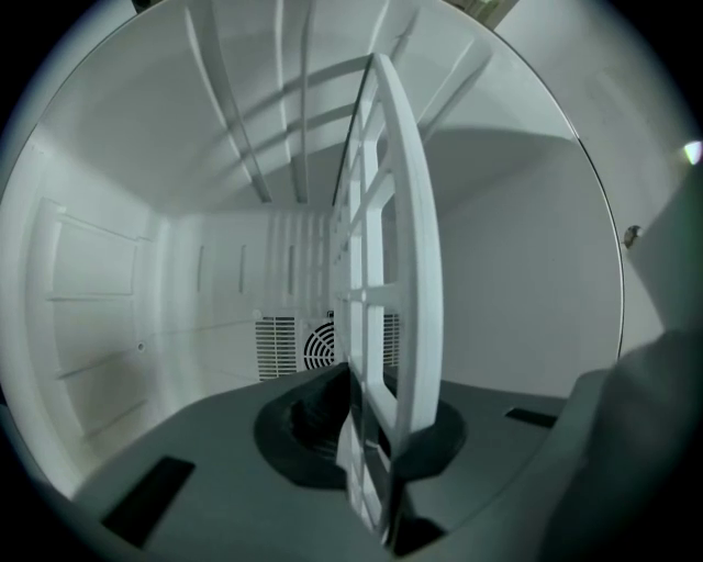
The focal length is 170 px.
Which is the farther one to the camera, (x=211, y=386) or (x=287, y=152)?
(x=211, y=386)

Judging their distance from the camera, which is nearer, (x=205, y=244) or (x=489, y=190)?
(x=489, y=190)

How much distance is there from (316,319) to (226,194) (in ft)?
0.57

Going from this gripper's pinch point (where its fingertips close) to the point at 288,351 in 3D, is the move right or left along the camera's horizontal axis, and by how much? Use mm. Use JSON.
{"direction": "left", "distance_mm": 85}

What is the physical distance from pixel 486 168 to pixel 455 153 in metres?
0.04

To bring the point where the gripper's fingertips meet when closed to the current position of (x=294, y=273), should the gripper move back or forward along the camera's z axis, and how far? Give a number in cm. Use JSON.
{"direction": "forward", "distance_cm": 8.0}

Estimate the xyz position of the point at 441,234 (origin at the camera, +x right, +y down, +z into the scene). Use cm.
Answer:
(11.6, -6.3, 19.9)

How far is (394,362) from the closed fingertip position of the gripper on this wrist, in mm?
122

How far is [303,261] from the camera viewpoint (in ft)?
0.63

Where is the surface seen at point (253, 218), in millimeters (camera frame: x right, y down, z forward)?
(-123, -79, 181)

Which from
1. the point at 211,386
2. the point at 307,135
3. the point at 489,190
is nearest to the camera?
the point at 307,135

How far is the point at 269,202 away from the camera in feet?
0.55

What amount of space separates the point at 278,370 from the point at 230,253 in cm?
15.6

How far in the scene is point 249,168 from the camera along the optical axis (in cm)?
11.2

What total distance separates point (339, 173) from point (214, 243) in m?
0.17

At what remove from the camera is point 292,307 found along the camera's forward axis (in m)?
0.19

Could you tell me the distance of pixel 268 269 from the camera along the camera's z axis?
18.4 centimetres

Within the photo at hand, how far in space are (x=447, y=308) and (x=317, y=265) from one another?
0.555ft

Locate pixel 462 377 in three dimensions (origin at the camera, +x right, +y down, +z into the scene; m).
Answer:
(0.130, 0.112, 0.160)

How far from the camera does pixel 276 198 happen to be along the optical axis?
0.16 m

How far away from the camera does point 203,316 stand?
0.17m

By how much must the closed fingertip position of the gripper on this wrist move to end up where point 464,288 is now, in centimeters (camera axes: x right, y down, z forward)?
(11.7, -4.7, 5.7)

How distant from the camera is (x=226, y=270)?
0.17 meters

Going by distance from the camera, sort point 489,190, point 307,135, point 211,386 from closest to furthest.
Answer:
point 307,135, point 489,190, point 211,386

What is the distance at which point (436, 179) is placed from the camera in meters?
0.13

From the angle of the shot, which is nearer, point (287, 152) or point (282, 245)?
point (287, 152)

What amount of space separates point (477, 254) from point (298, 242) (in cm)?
20.0
